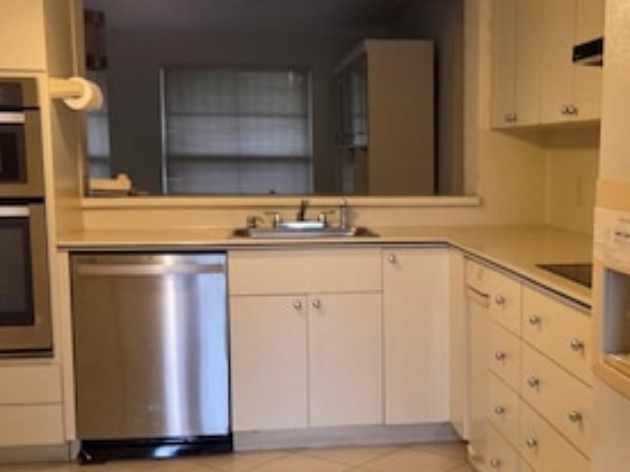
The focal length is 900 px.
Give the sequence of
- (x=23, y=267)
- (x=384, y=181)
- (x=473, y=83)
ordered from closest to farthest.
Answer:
1. (x=23, y=267)
2. (x=473, y=83)
3. (x=384, y=181)

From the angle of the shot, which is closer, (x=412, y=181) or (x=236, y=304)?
(x=236, y=304)

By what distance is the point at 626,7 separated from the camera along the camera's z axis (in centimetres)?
150

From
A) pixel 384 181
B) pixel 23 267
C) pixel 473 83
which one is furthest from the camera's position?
pixel 384 181

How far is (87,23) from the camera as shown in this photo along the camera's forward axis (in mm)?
4568

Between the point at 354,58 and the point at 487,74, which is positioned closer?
the point at 487,74

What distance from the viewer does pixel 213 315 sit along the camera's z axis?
3.71 metres

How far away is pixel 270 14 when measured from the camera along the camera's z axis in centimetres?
732

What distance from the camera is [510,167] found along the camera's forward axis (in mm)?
4338

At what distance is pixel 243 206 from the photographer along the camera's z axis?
14.2 feet

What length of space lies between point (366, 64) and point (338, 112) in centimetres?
152

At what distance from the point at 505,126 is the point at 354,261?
1011 millimetres

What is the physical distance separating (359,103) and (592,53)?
396 cm

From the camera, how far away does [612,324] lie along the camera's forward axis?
1.66m

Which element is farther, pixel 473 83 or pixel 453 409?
pixel 473 83

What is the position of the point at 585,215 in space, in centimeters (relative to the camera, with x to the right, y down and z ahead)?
(118, -9, 386)

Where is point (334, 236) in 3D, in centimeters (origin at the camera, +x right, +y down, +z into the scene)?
(9, 0, 391)

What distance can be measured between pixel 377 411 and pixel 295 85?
4555mm

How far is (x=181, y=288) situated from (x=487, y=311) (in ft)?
4.07

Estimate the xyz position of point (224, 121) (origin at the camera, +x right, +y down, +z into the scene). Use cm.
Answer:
(-74, -95, 782)

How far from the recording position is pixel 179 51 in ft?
25.2

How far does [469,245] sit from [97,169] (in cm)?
470

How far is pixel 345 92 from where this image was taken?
713cm
